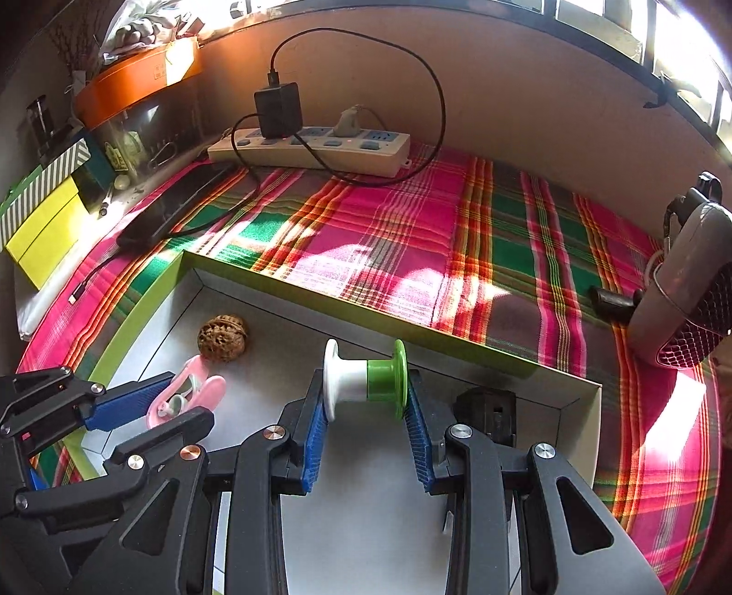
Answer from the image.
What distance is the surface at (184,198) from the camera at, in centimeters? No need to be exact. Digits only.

24

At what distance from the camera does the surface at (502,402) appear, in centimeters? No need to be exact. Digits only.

11

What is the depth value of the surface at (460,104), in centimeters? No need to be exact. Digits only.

27

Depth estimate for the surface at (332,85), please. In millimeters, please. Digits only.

306

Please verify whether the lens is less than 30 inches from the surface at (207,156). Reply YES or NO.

YES

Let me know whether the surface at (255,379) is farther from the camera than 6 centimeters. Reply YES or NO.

YES

